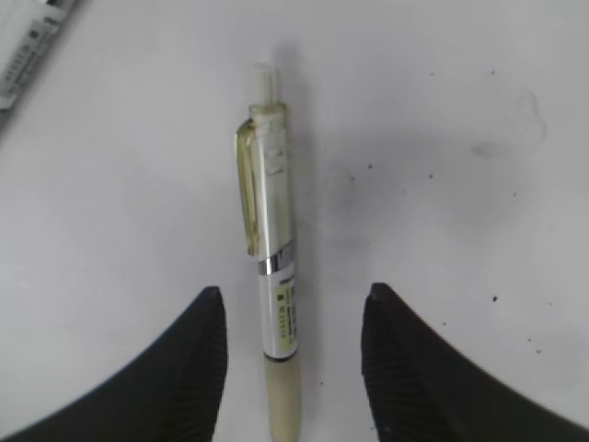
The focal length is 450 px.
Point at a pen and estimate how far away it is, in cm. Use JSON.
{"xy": [260, 138], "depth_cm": 12.7}
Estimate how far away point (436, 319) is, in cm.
15.8
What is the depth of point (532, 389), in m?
0.167
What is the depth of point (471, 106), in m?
0.131
